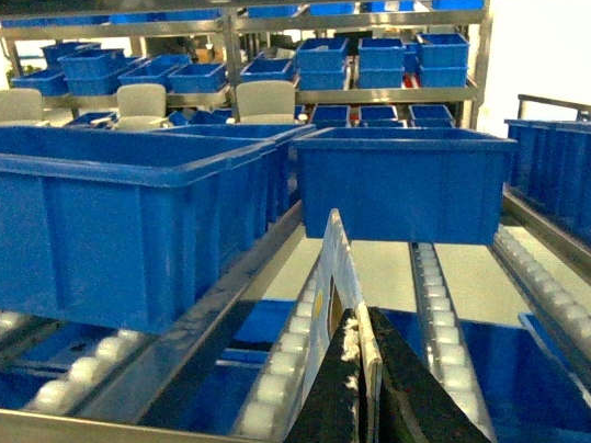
[request] Judging by depth only, is pixel [32, 341] nearer to the viewer than pixel [80, 6]?
A) Yes B) No
[reply] A
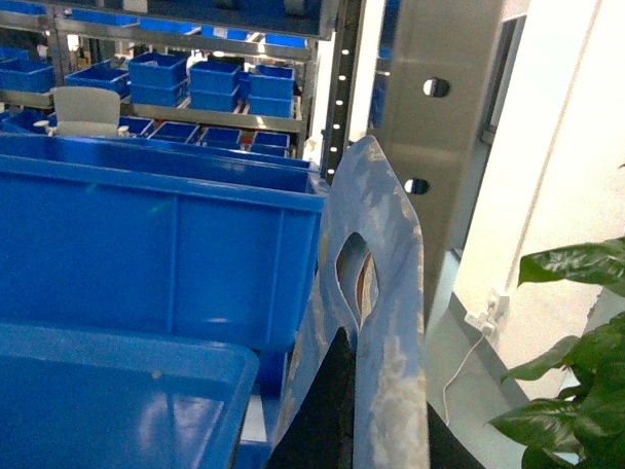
[request] Judging by depth only, is the steel post at [443, 144] nearer to the viewer than the plant at [588, 369]?
A) Yes B) No
[reply] A
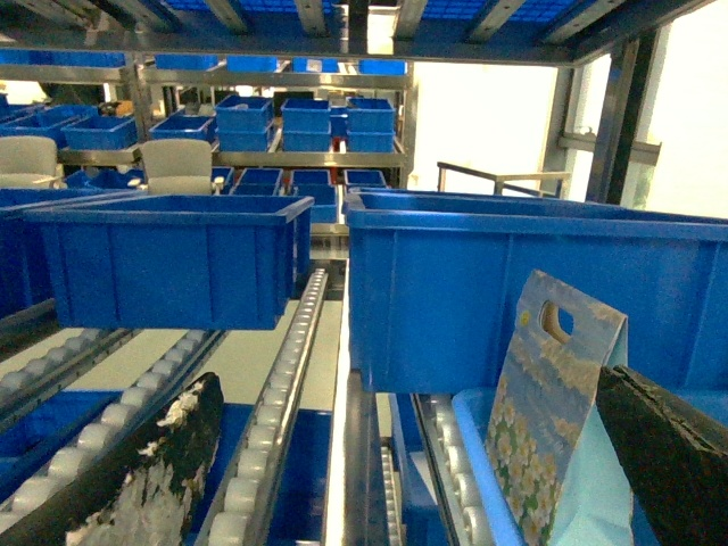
[request] Judging by depth only, is the bag at [546, 410] nearer to the viewer than pixel [237, 239]?
A) No B) Yes
[reply] B
